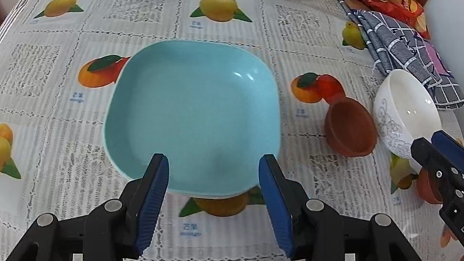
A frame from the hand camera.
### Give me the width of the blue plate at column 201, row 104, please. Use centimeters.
14.6 cm

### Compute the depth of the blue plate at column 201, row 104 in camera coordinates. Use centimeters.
Close to 23.2 cm.

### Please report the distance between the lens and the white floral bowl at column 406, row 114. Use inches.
About 10.1 in.

